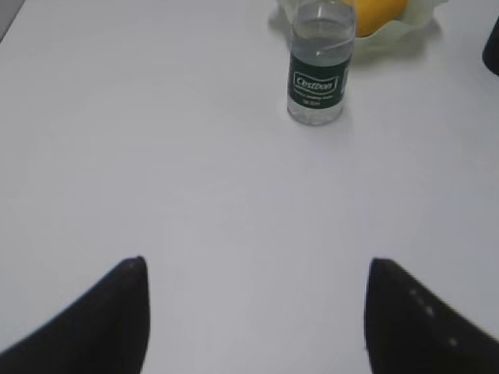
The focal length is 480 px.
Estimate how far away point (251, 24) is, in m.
0.620
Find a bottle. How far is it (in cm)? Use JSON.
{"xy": [324, 20], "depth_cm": 40.2}
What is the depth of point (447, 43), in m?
0.588
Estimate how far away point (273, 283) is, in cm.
36.4
